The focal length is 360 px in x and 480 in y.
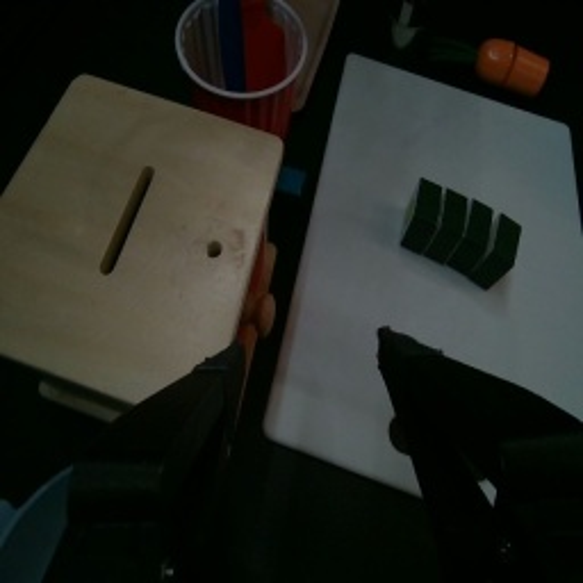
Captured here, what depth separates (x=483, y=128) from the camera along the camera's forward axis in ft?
1.267

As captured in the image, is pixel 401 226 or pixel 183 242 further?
pixel 401 226

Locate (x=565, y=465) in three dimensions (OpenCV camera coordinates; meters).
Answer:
(0.054, 0.026, 0.070)

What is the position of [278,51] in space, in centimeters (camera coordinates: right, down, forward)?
(-1.1, -14.3, 27.9)

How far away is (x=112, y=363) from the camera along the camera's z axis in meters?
0.171

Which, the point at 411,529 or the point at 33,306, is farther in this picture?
the point at 411,529

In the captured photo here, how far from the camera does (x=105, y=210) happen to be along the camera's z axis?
19.8 centimetres

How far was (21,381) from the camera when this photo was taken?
25.8cm

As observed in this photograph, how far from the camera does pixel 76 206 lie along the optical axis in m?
0.198

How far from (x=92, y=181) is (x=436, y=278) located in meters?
0.271

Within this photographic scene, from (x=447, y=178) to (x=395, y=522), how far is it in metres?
0.248

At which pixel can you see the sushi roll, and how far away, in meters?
(463, 228), 0.291 meters

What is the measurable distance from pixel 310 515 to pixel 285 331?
0.104m

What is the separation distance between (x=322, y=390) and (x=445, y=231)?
0.140 m

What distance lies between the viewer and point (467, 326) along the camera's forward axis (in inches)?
12.02

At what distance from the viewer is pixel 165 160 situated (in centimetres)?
21.4

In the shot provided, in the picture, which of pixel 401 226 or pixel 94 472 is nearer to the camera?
pixel 94 472

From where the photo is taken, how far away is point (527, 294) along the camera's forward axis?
321mm
